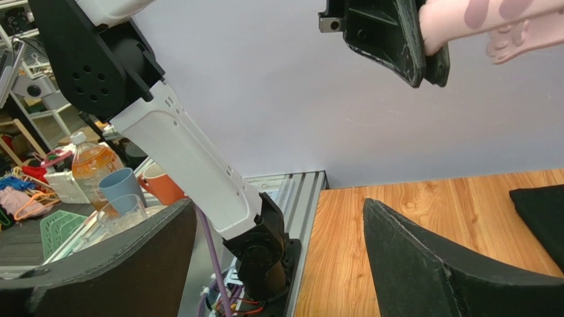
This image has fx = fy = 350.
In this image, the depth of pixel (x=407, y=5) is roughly 7.2 in.
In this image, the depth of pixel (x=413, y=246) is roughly 3.6 in.
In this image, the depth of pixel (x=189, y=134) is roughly 14.8 in.
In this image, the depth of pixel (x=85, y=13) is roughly 11.6 in.
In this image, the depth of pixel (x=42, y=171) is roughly 121.8 in.
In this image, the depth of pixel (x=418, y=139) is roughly 26.3 in.
